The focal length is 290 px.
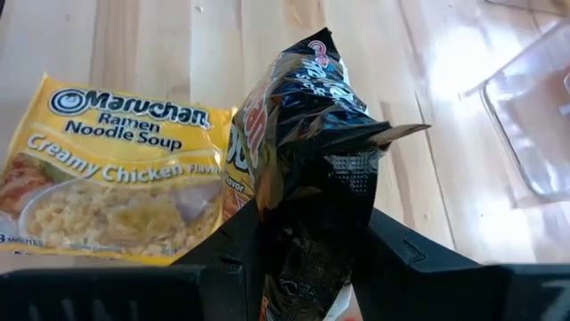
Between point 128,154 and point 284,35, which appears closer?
point 128,154

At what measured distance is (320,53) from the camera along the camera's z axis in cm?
9.8

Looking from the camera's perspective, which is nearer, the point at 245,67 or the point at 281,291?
the point at 281,291

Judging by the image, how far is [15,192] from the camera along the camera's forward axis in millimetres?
150

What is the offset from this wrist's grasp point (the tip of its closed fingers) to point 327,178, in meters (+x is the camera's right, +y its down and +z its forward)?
(0.000, -0.015, -0.039)

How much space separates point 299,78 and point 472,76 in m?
0.317

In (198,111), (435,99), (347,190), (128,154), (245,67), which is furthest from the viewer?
(435,99)

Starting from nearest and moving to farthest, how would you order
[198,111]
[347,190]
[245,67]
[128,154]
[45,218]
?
[347,190], [45,218], [128,154], [198,111], [245,67]

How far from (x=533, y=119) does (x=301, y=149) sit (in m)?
0.373

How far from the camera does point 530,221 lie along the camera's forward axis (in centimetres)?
27.4

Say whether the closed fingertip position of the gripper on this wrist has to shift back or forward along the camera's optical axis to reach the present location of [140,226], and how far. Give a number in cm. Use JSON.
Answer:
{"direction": "forward", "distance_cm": 5.3}

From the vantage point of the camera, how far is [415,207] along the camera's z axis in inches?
9.81

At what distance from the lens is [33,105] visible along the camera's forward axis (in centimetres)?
17.5

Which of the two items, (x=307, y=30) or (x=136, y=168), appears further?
(x=307, y=30)

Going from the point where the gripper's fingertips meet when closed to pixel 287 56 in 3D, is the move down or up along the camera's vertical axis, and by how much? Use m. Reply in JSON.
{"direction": "up", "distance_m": 0.054}

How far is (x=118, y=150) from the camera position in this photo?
0.563ft

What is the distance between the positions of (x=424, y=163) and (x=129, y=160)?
9.40 inches

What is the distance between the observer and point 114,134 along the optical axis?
175 mm

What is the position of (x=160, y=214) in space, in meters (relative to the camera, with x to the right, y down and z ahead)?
(-0.071, 0.030, 0.168)

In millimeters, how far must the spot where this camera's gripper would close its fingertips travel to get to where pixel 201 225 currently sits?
92

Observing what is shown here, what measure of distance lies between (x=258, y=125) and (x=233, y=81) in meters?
0.172

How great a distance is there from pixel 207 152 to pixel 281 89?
4.61 inches

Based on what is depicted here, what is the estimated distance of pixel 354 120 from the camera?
0.236ft

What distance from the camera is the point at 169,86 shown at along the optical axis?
0.232m

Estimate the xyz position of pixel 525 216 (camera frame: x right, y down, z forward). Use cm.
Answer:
(22.9, 5.1, 27.4)

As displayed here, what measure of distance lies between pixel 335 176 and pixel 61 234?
155 millimetres

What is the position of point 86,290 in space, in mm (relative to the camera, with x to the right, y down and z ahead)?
(-24, 15, 35)
